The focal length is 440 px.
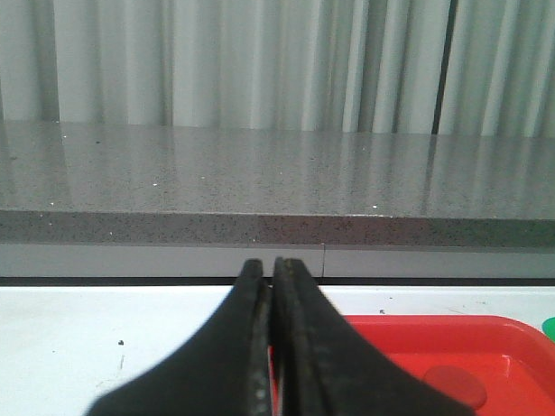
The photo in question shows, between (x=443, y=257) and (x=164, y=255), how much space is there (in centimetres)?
35.0

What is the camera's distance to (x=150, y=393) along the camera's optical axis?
61 mm

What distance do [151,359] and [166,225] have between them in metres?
0.161

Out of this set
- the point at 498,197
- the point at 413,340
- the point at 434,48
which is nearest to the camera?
the point at 413,340

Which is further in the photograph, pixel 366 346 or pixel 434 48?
pixel 434 48

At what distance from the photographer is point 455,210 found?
567mm

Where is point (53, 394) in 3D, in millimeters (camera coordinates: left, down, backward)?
(184, 153, -372)

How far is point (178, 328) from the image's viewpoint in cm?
46.7

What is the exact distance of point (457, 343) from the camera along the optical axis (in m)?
0.439

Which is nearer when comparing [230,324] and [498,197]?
[230,324]

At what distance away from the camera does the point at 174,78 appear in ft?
3.469

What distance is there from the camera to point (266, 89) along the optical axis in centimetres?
107.3

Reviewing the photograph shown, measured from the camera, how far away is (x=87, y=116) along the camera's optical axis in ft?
3.505

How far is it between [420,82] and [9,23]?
3.127 ft

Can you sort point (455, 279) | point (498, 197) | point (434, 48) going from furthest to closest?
point (434, 48), point (498, 197), point (455, 279)

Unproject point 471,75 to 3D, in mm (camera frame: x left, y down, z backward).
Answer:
(-457, -313, -1040)

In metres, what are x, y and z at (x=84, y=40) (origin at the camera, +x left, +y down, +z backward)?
(0.443, -0.385, -1.007)

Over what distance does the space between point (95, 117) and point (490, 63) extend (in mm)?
952

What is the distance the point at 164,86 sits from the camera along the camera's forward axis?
1093 mm

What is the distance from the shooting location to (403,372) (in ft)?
0.225

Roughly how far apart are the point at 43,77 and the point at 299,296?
1161 millimetres

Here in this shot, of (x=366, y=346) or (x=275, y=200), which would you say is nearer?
(x=366, y=346)

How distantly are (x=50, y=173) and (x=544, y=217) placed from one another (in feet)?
2.218
